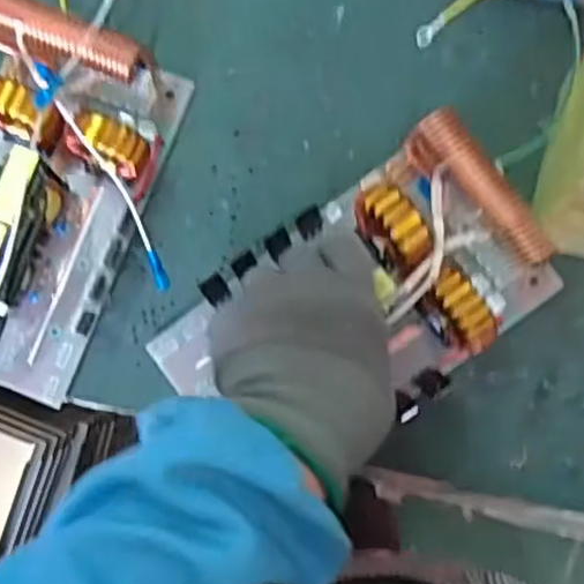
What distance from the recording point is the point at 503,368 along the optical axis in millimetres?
497

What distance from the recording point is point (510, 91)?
0.540 metres

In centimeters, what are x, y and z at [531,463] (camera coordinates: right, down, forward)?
(14.4, 10.5, 48.5)

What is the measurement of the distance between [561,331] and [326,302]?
19.2 centimetres

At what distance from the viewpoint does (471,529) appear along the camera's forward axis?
3.979 feet

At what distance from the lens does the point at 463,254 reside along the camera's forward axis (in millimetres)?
506

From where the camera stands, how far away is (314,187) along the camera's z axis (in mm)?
522

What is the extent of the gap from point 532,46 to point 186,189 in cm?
23.9

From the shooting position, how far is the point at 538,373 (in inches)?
19.64

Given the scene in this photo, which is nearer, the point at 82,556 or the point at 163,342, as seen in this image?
the point at 82,556

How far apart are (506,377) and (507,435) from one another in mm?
35

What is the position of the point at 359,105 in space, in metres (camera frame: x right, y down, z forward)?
(0.041, -0.117, 0.536)

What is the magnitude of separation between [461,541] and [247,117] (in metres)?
0.893

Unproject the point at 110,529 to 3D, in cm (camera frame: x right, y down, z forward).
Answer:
(-7.0, 9.1, 28.8)

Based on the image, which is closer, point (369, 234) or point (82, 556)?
point (82, 556)

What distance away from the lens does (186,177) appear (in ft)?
1.708

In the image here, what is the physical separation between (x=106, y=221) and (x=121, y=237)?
0.023 m

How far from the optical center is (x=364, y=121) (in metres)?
0.534

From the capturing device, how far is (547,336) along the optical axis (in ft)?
1.655

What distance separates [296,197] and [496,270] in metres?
0.132
